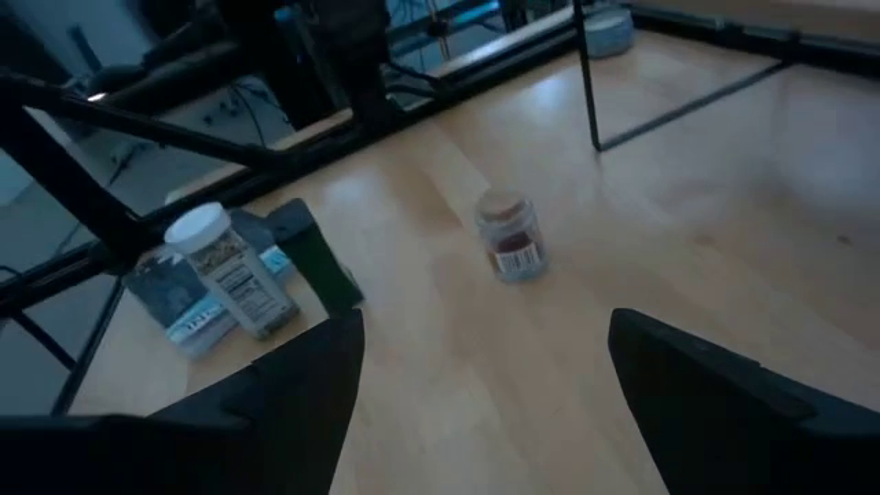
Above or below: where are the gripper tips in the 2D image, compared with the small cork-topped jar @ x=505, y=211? below
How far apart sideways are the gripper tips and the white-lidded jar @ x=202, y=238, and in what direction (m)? left 0.179
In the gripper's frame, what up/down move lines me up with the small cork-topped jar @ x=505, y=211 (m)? down 0.024
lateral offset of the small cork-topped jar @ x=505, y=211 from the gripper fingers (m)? right 0.029
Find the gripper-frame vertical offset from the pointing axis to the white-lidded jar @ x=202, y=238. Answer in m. down 0.047
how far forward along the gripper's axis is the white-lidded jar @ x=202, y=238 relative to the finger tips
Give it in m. 0.195
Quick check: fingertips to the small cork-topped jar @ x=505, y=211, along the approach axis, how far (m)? 0.183
